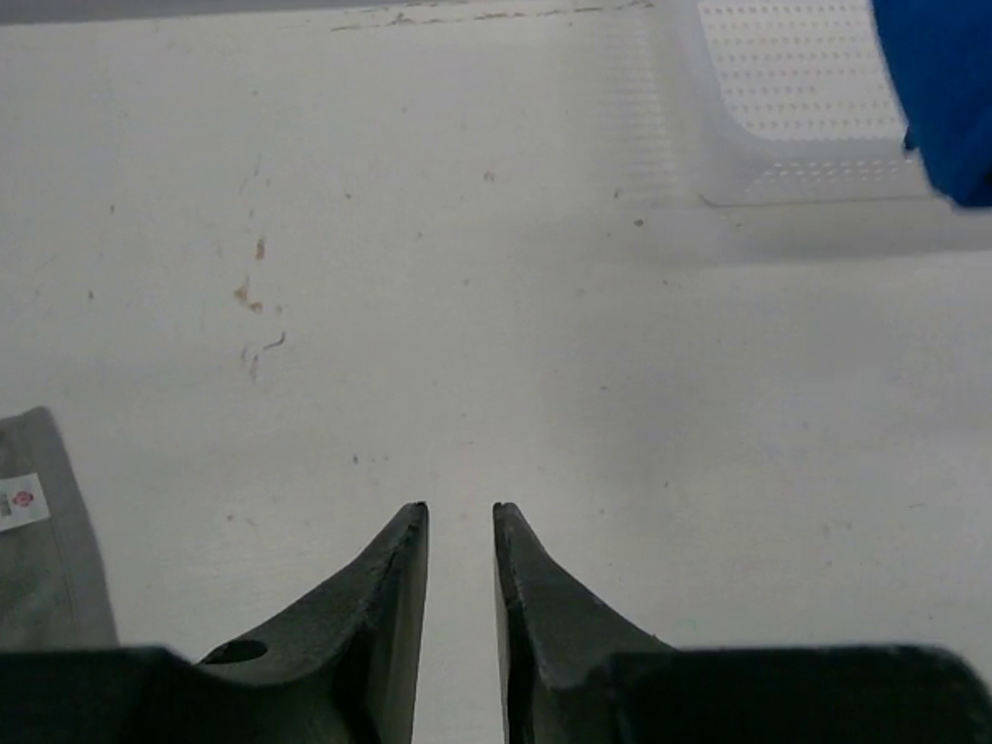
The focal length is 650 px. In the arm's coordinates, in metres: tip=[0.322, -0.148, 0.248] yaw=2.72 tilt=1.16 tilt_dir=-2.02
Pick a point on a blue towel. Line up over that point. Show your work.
Blue towel: at (951, 50)
Spot straight below the gripper: (455, 577)
Gap right in the picture ≈ 0.127 m
Gap up in the picture ≈ 0.120 m
Picture right, in the arm's axes = (cos(yaw), sin(yaw)) = (cos(2.72), sin(2.72)) = (-0.912, 0.409)
Picture up, in the arm's axes = (-sin(yaw), cos(yaw)) = (-0.409, -0.912)
Move = gap right × picture right + gap up × picture up = 0.127 × (-0.912, 0.409) + 0.120 × (-0.409, -0.912) = (-0.165, -0.057) m
Target = tip + move = (0.322, -0.148) + (-0.165, -0.057) = (0.157, -0.205) m
Length of the move = √((-0.165)² + (-0.057)²) = 0.175 m
Lined up to begin with (within 0.02 m)? 0.175 ≥ 0.02, so no
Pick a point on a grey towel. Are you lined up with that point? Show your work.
Grey towel: at (30, 583)
Spot straight below the gripper: (455, 577)
Gap right in the picture ≈ -0.226 m
Gap up in the picture ≈ -0.005 m
Picture right, in the arm's axes = (cos(yaw), sin(yaw)) = (cos(2.72), sin(2.72)) = (-0.912, 0.409)
Picture up, in the arm's axes = (-sin(yaw), cos(yaw)) = (-0.409, -0.912)
Move = gap right × picture right + gap up × picture up = -0.226 × (-0.912, 0.409) + (-0.005) × (-0.409, -0.912) = (0.208, -0.088) m
Target = tip + move = (0.322, -0.148) + (0.208, -0.088) = (0.530, -0.236) m
Length of the move = √(0.208² + (-0.088)²) = 0.226 m
Lined up (within 0.02 m)? 0.226 ≥ 0.02, so no
